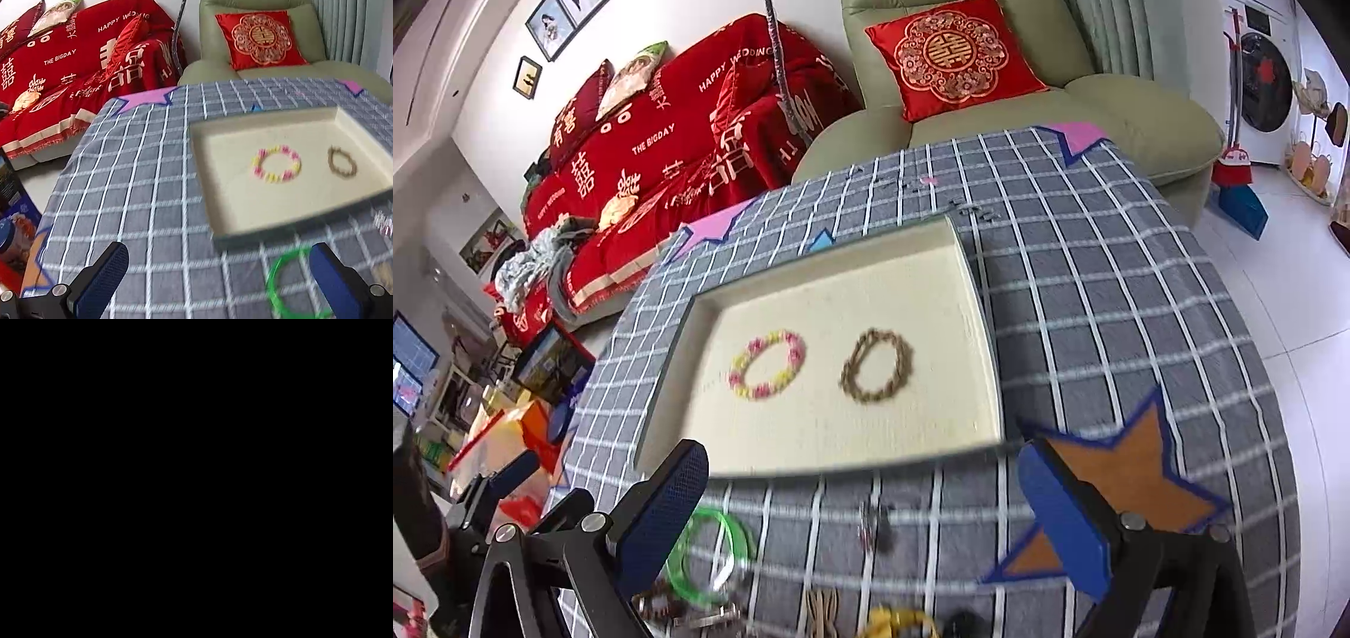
Relative to the table seen at (145, 187), the red sofa seen at (75, 56) is further back by 39.3 in.
In camera coordinates, the cream tray seen at (310, 169) has a depth of 10.6 in.
The surface at (334, 74) is farther from the camera than the surface at (228, 289) by 26.0 in.
Measured from the camera, the surface at (96, 205) is 10.9 in away.
